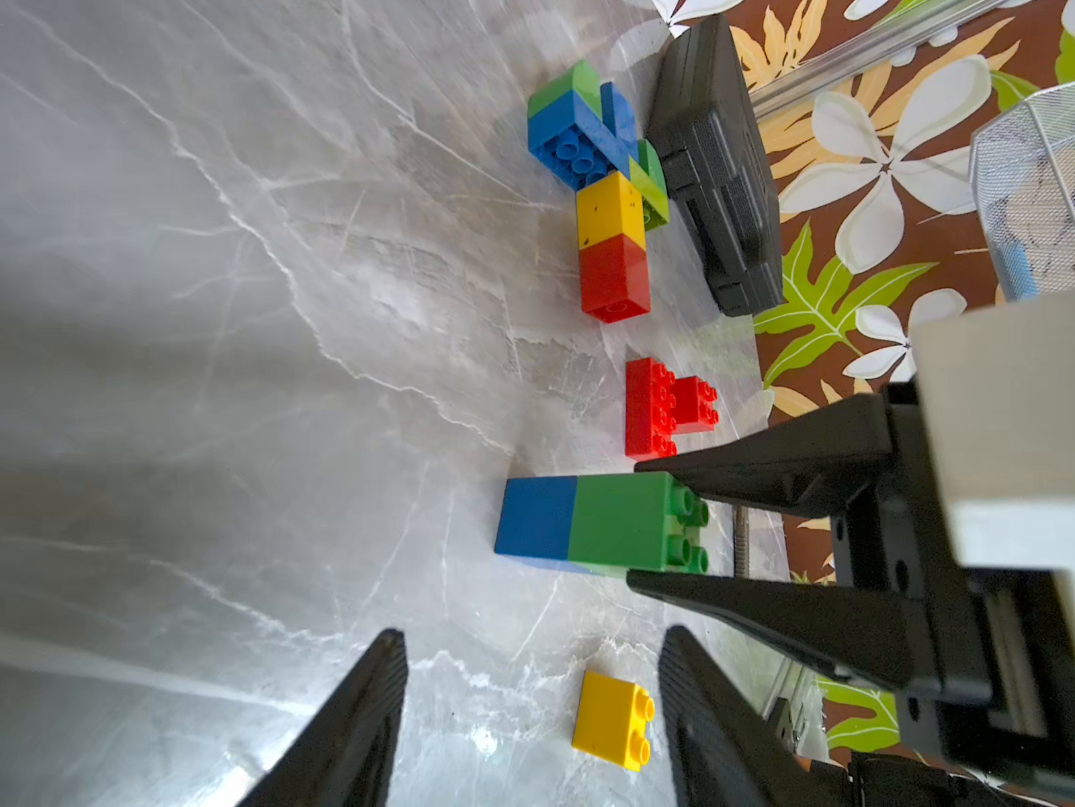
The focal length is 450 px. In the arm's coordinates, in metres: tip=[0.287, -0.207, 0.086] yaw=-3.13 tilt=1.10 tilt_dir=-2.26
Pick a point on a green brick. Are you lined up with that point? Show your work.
Green brick: pixel (641, 516)
Where the gripper would land if lowered straight down: (343, 620)
Gap right in the image: about 0.067 m
Gap up in the image: about 0.029 m
Image right, in the arm's axes = (cos(yaw), sin(yaw)) = (cos(-3.13), sin(-3.13)) = (-1.000, -0.012)
Image up, in the arm's axes = (-sin(yaw), cos(yaw)) = (0.012, -1.000)
Move = gap right * image right + gap up * image up = 0.067 * (-1.000, -0.012) + 0.029 * (0.012, -1.000) = (-0.067, -0.030) m
Target = tip + move = (0.287, -0.207) + (-0.067, -0.030) = (0.220, -0.237) m
Length of the move = sqrt((-0.067)^2 + (-0.030)^2) = 0.073 m
Lined up (within 0.02 m)? 0.073 >= 0.02, so no
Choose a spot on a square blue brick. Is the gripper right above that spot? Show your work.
Square blue brick: pixel (619, 116)
Where the gripper would land if lowered straight down: (343, 620)
Gap right in the image: about 0.131 m
Gap up in the image: about 0.263 m
Image right, in the arm's axes = (cos(yaw), sin(yaw)) = (cos(-3.13), sin(-3.13)) = (-1.000, -0.012)
Image up, in the arm's axes = (-sin(yaw), cos(yaw)) = (0.012, -1.000)
Move = gap right * image right + gap up * image up = 0.131 * (-1.000, -0.012) + 0.263 * (0.012, -1.000) = (-0.128, -0.265) m
Target = tip + move = (0.287, -0.207) + (-0.128, -0.265) = (0.159, -0.472) m
Length of the move = sqrt((-0.128)^2 + (-0.265)^2) = 0.294 m
Lined up (within 0.02 m)? 0.294 >= 0.02, so no
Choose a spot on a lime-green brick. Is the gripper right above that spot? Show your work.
Lime-green brick: pixel (578, 79)
Where the gripper would land if lowered straight down: (343, 620)
Gap right in the image: about 0.085 m
Gap up in the image: about 0.250 m
Image right, in the arm's axes = (cos(yaw), sin(yaw)) = (cos(-3.13), sin(-3.13)) = (-1.000, -0.012)
Image up, in the arm's axes = (-sin(yaw), cos(yaw)) = (0.012, -1.000)
Move = gap right * image right + gap up * image up = 0.085 * (-1.000, -0.012) + 0.250 * (0.012, -1.000) = (-0.082, -0.251) m
Target = tip + move = (0.287, -0.207) + (-0.082, -0.251) = (0.205, -0.458) m
Length of the move = sqrt((-0.082)^2 + (-0.251)^2) = 0.264 m
Lined up (within 0.02 m)? 0.264 >= 0.02, so no
